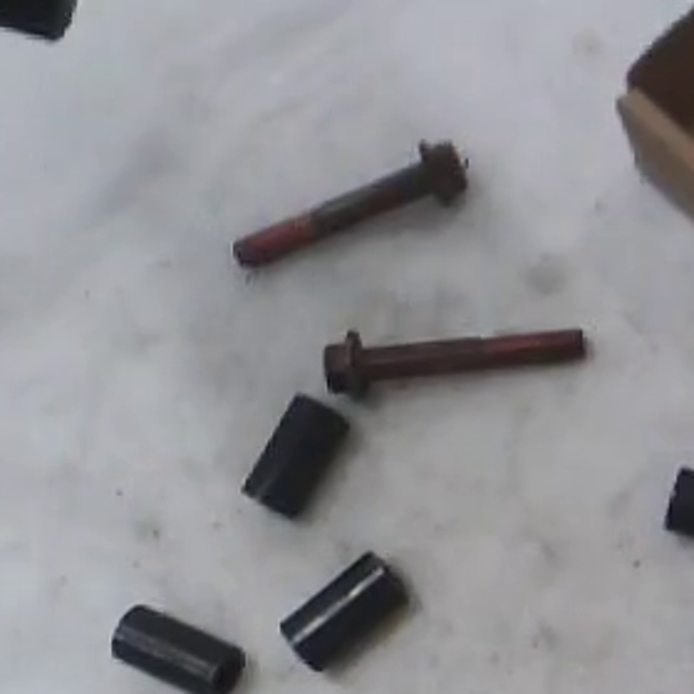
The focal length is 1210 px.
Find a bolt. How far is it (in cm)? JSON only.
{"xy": [437, 177], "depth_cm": 35.2}
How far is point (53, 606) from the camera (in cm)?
36.5
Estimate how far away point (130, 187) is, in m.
0.394
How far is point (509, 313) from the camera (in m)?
0.351
